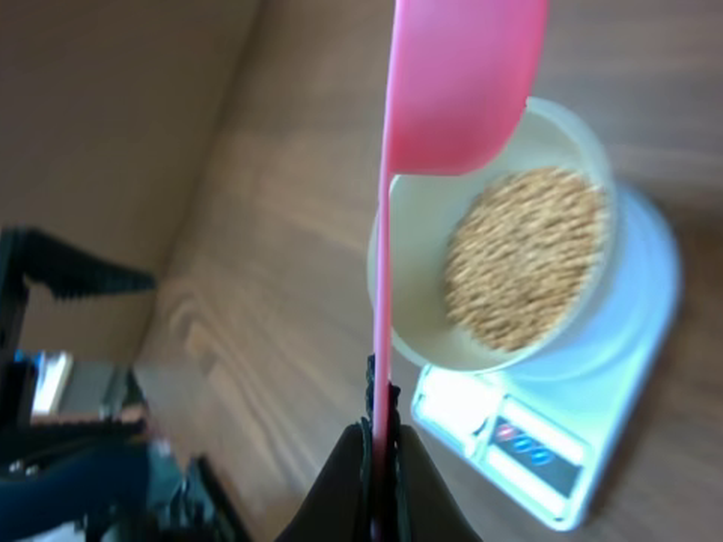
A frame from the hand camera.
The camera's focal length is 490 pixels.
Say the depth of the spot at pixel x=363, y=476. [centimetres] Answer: About 7.1 cm
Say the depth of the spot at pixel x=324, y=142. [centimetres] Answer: About 63.7 cm
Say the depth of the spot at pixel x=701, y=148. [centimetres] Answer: About 29.5 cm
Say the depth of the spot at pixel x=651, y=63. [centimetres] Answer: About 33.1 cm
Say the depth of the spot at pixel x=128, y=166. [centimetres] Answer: About 88.0 cm
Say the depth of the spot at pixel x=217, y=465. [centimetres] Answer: About 65.9 cm
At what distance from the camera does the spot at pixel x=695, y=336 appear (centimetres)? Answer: About 27.5 cm
